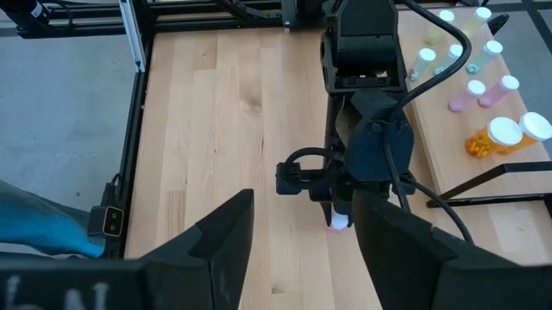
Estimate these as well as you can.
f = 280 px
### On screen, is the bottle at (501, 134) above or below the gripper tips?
above

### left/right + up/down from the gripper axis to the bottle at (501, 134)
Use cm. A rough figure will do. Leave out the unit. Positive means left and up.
(-32, -6)

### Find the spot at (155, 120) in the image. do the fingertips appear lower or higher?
lower

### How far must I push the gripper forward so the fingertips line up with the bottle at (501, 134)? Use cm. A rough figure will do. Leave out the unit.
29

